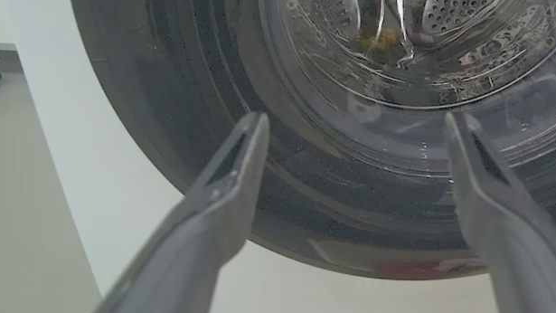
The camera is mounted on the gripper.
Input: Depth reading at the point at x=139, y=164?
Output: About 387 mm.
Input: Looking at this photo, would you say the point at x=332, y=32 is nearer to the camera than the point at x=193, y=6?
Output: No.
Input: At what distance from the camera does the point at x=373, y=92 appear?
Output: About 368 mm.
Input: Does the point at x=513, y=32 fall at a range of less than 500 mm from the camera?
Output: Yes.
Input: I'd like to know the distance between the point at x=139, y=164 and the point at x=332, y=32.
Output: About 191 mm.
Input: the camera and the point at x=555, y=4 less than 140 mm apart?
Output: No.
